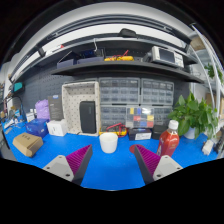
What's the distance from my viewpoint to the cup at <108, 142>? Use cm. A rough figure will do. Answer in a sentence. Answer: The camera depth at the cup at <108, 142> is 36 cm.
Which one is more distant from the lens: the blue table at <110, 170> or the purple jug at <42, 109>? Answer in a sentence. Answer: Seen from the camera, of the blue table at <110, 170> and the purple jug at <42, 109> the further one is the purple jug.
